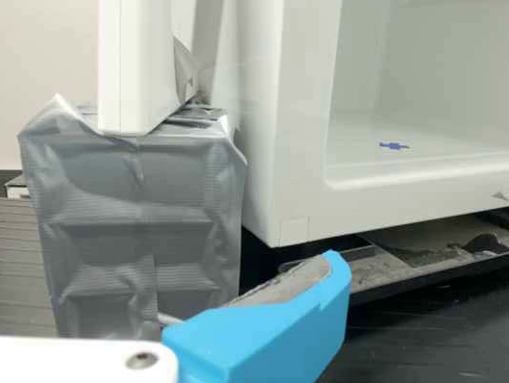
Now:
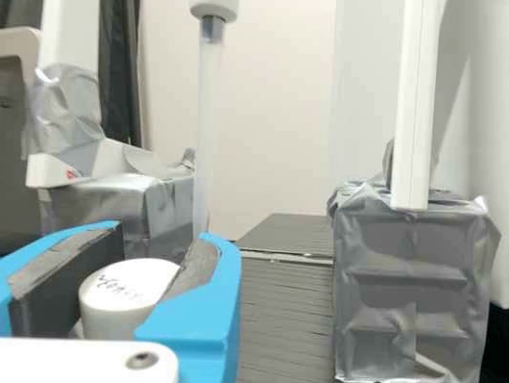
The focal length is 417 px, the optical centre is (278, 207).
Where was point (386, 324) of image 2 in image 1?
[117, 285]
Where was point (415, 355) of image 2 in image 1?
[158, 316]
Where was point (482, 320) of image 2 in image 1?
[234, 268]
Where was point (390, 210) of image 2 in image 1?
[97, 135]
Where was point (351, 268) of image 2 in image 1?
[55, 218]
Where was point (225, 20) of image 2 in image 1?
out of view
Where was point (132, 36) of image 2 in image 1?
out of view
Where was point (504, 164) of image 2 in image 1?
[265, 75]
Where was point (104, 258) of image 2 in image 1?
out of view
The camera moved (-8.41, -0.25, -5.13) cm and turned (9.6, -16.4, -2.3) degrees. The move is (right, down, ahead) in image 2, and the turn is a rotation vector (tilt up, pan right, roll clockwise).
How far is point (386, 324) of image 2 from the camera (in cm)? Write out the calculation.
In image 1: (117, 285)
Lens distortion: small
Without the rotation = (117, 285) rotated by (-9.6, 16.4, 2.3) degrees = (236, 349)
Parallax in x = 236 - 386 = -150 px
Pixels from centre = 236 - 278 = -42 px
Depth = (focal length · move right - pixels from centre · move ahead) / parallax = (417 · (-8.41) - (-42) · (-5.13)) / (-150) = (-3506.97 - 215.46) / (-150) = -3722.43 / (-150) = 24.8 cm
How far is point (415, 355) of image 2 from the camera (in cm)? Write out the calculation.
In image 1: (158, 316)
Lens distortion: small
Without the rotation = (158, 316) rotated by (-9.6, 16.4, 2.3) degrees = (272, 386)
Parallax in x = 272 - 415 = -143 px
Pixels from centre = 272 - 278 = -6 px
Depth = (focal length · move right - pixels from centre · move ahead) / parallax = (417 · (-8.41) - (-6) · (-5.13)) / (-143) = (-3506.97 - 30.78) / (-143) = -3537.75 / (-143) = 24.7 cm
